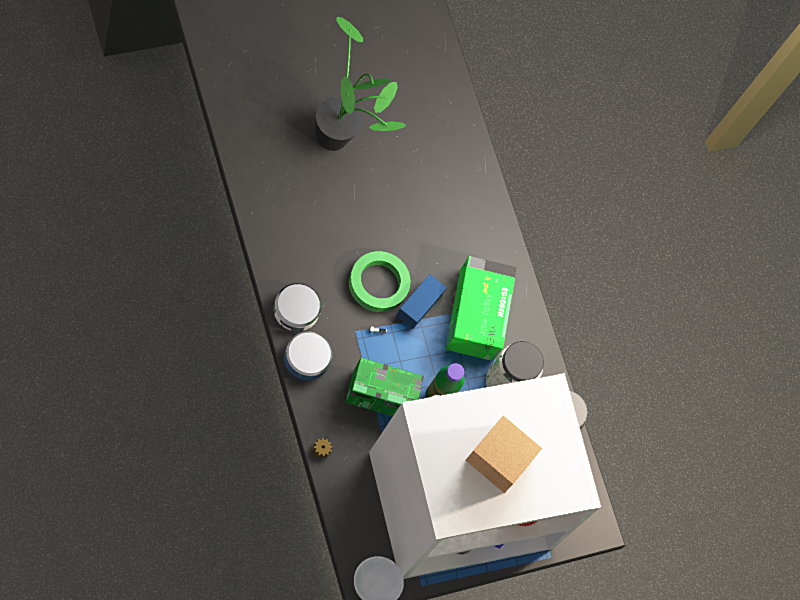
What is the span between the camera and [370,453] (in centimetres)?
377.3

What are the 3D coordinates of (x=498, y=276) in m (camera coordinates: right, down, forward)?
(0.182, -0.044, 3.870)

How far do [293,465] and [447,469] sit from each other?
4.138 feet

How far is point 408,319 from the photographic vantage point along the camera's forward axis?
385.8 cm

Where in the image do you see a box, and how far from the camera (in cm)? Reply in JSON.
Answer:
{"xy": [481, 308], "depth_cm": 384.1}

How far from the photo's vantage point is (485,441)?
344.6 cm

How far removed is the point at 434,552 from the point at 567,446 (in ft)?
0.962

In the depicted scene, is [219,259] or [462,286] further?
[219,259]

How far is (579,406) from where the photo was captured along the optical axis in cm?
375.0

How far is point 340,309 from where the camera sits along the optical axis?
386.6 cm

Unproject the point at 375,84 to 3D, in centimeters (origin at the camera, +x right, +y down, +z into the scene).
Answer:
(-4.3, -37.5, 363.3)

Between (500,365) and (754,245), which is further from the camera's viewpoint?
(754,245)

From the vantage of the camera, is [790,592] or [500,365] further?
[790,592]

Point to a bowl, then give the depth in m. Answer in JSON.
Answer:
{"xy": [378, 579], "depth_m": 3.700}

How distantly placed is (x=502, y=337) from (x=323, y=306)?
0.336 meters

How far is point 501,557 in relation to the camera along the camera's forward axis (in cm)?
375.0

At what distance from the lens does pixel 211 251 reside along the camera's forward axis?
4.833 metres

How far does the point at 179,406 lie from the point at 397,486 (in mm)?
1177

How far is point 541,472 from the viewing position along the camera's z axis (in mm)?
3509
